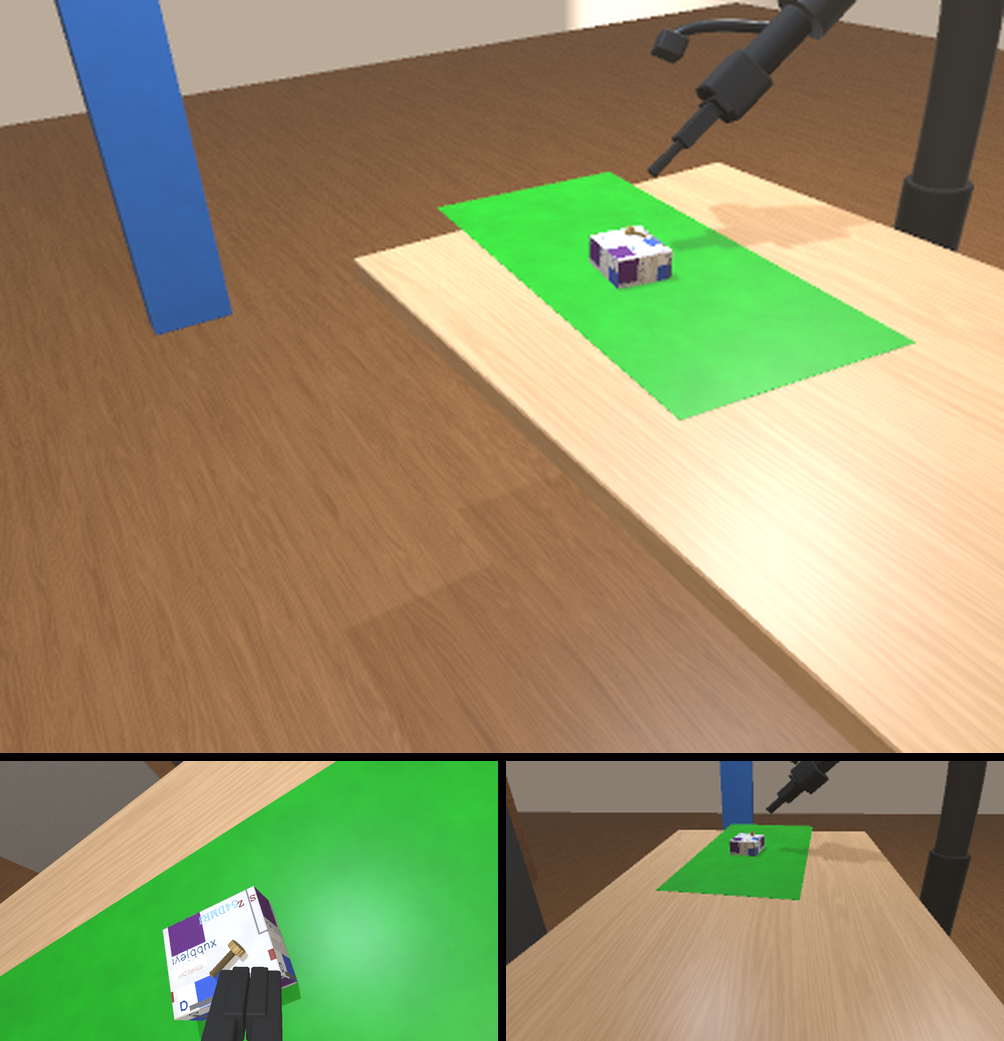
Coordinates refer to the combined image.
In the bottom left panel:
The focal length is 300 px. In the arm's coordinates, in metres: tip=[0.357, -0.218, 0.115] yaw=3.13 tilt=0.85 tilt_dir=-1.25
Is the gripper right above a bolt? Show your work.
Bolt: pixel (228, 957)
Where the gripper would land, going straight down: (309, 998)
Offset right in the picture ≈ -0.043 m
Offset up in the picture ≈ 0.022 m
Picture right, in the arm's axes = (cos(yaw), sin(yaw)) = (cos(3.13), sin(3.13)) = (-1.000, 0.012)
Picture up, in the arm's axes = (-sin(yaw), cos(yaw)) = (-0.012, -1.000)
Move = offset right × picture right + offset up × picture up = -0.043 × (-1.000, 0.012) + 0.022 × (-0.012, -1.000) = (0.043, -0.023) m
New position = tip + move = (0.357, -0.218) + (0.043, -0.023) = (0.400, -0.241) m
Distance to move = √(0.043² + (-0.023)²) = 0.049 m
Lined up (within 0.02 m)? 0.049 ≥ 0.02, so no
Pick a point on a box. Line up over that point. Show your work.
Box: pixel (208, 947)
Where the gripper would land, going straight down: (309, 998)
Offset right in the picture ≈ -0.063 m
Offset up in the picture ≈ 0.032 m
Picture right, in the arm's axes = (cos(yaw), sin(yaw)) = (cos(3.13), sin(3.13)) = (-1.000, 0.012)
Picture up, in the arm's axes = (-sin(yaw), cos(yaw)) = (-0.012, -1.000)
Move = offset right × picture right + offset up × picture up = -0.063 × (-1.000, 0.012) + 0.032 × (-0.012, -1.000) = (0.063, -0.033) m
New position = tip + move = (0.357, -0.218) + (0.063, -0.033) = (0.420, -0.251) m
Distance to move = √(0.063² + (-0.033)²) = 0.071 m
Lined up already (within 0.02 m)? 0.071 ≥ 0.02, so no
